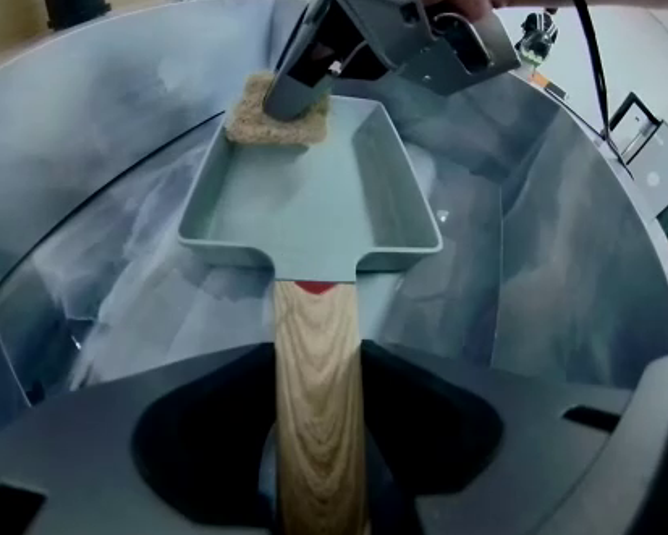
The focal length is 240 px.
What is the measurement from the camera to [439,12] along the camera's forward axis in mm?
83

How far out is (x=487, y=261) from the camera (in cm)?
19.7

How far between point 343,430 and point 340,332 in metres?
0.040

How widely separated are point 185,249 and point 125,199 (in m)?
0.086

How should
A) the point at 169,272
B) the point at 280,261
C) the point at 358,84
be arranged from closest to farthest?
the point at 280,261, the point at 169,272, the point at 358,84

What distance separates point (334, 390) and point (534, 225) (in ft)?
0.651

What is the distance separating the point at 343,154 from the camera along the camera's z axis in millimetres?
229

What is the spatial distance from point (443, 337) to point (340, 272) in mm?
91

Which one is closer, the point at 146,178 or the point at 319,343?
the point at 319,343

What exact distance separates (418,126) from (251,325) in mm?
273

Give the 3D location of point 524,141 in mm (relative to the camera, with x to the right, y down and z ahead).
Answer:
(213, -128, 210)

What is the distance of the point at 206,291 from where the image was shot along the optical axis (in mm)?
144

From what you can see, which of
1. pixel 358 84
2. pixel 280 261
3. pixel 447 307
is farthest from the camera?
pixel 358 84

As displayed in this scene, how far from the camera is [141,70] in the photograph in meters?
0.121

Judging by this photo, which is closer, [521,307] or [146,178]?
[521,307]

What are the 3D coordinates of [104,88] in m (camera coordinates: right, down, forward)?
(-0.171, -0.128, 0.105)

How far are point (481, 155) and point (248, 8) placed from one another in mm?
312

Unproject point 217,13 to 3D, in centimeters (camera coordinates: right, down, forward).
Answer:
(-10.7, -23.7, 13.9)

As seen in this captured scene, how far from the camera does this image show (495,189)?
0.255m

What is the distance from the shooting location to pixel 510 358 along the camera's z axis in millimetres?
142

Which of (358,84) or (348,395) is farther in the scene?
(358,84)

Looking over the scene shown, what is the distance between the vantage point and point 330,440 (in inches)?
3.14

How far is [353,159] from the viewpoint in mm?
227
